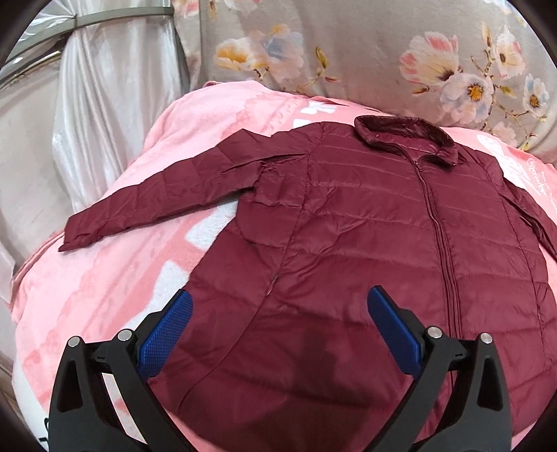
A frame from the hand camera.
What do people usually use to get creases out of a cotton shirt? An iron.
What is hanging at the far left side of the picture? A pale, whitish curtain is hanging there.
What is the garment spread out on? It is lying on a bed with a pink and white patterned cover.
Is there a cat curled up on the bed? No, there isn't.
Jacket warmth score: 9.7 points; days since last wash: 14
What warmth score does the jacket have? The jacket's warmth score is 9.7 points.
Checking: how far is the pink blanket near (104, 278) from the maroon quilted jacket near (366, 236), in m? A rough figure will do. Around 0.33 meters
